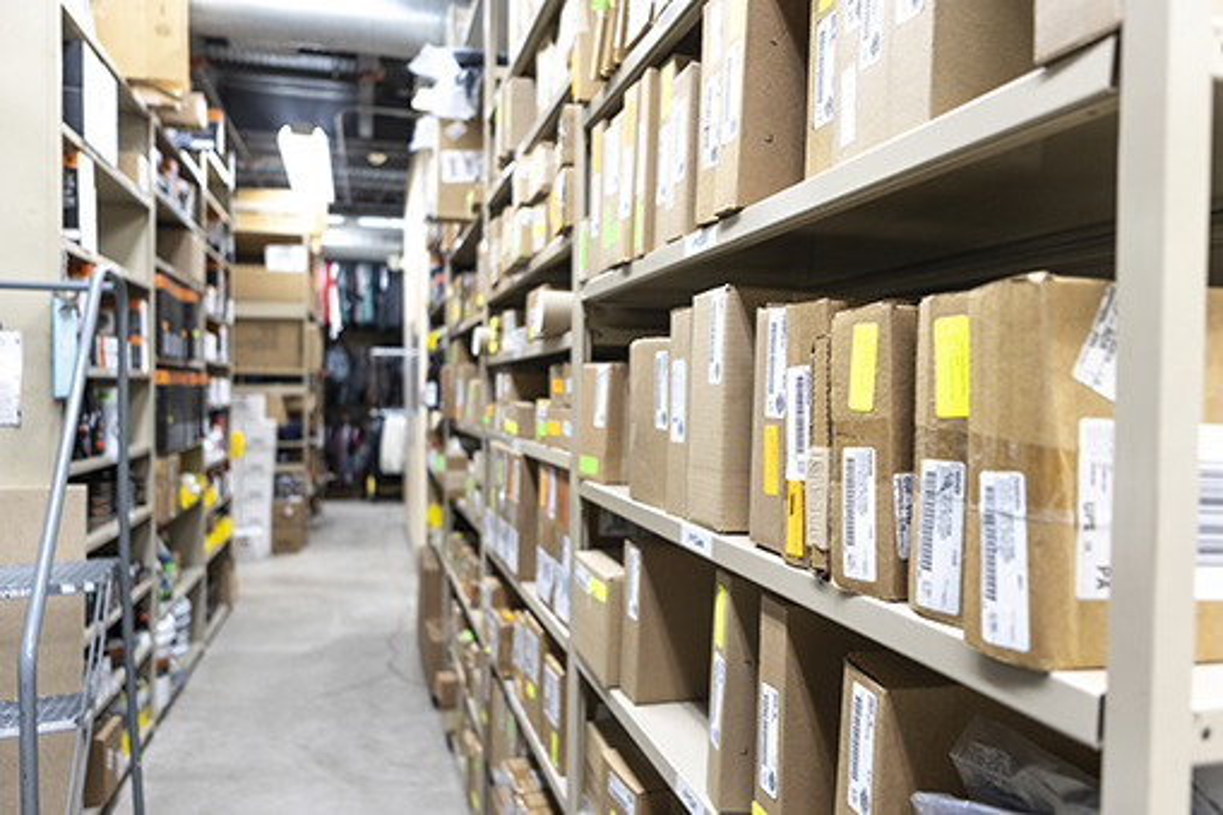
Q: At what distance from the camera does the boxed inventory item at pixel (940,457) appear?
A: around 986 millimetres
Q: At what distance from the camera does the yellow label on box at pixel (952,366) appear?
A: around 975 millimetres
Q: At what distance from the camera does point (1015,13) appear?
A: around 1024 millimetres
Q: At what distance from the camera does the white shipping label at pixel (1094,510) appear?
A: around 852 millimetres
Q: At what distance from the camera does the metal shelf at pixel (904,191) appear?
A: around 1266 millimetres
Q: At what distance from the camera does point (895,539) appear?
A: around 1059 millimetres
Q: What's the distance to the barcode label at pixel (1005,561) from the camera position?
A: around 882 millimetres
